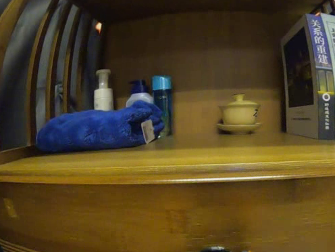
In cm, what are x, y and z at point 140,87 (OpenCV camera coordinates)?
(-6.2, -9.9, 49.0)

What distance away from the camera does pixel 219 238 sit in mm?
132

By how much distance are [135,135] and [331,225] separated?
262mm

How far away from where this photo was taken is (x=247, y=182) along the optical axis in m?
0.13

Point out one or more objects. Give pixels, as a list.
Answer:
- wooden countertop [214, 162]

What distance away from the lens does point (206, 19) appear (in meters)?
0.53

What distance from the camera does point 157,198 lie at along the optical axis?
141 mm

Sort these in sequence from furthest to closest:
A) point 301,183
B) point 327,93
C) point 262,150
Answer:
point 327,93 > point 262,150 > point 301,183

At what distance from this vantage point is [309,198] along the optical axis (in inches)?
4.83

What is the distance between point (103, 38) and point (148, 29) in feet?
0.41

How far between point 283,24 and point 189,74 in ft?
1.01

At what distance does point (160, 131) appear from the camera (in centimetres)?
45.6

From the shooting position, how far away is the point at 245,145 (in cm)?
24.4

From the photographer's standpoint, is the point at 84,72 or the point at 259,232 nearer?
the point at 259,232

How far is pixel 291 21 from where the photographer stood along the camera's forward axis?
0.48 metres

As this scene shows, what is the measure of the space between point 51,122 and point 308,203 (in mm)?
362

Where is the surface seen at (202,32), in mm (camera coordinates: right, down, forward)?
(74, -280, 525)

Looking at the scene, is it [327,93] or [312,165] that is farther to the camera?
[327,93]
